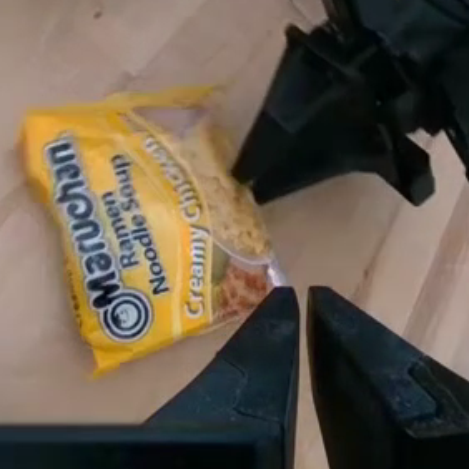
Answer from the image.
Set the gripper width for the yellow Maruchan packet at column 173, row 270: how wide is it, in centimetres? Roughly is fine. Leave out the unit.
9

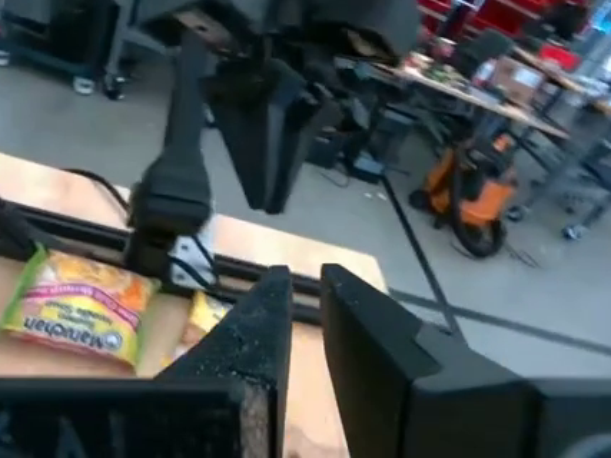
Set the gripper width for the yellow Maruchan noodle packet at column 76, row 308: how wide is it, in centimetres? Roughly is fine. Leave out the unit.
12

